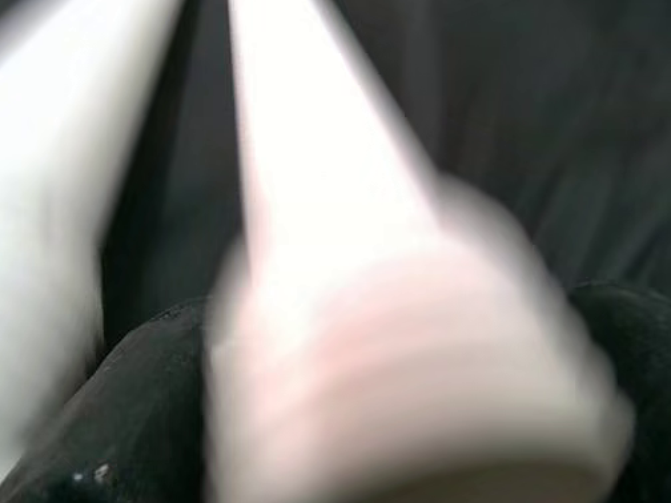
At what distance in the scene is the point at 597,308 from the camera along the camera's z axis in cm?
7.3

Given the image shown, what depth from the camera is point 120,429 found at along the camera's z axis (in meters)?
0.059

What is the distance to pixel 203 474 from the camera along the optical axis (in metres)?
0.065

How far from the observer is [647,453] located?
2.41 inches

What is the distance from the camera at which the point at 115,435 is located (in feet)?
0.192

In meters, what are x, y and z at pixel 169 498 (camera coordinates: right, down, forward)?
(-0.018, 0.028, 0.060)

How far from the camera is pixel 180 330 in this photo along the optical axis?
7.0 cm

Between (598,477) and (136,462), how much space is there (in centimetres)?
5.3

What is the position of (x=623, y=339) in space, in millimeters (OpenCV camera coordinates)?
(38, 12, 69)

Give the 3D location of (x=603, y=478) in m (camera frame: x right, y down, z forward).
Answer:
(0.032, 0.027, 0.061)

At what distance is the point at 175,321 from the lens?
0.072 meters

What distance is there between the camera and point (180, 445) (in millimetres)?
64

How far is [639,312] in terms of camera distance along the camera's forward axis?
0.231ft
